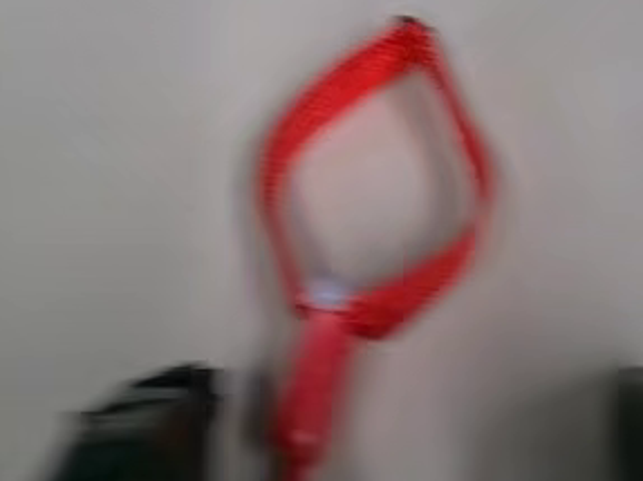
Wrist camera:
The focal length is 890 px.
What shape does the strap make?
It makes a pointed, teardrop-like loop.
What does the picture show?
A blurry close-up of a red strap loop joined to a red piece against a pale surface, with dark shapes at the lower edges.
The red keychain at x=364, y=209 is how far from the point at x=426, y=106?
Approx. 1.7 centimeters
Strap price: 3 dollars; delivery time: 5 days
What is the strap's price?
3 dollars
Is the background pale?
Yes, the background is a pale grey.
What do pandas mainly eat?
Bamboo
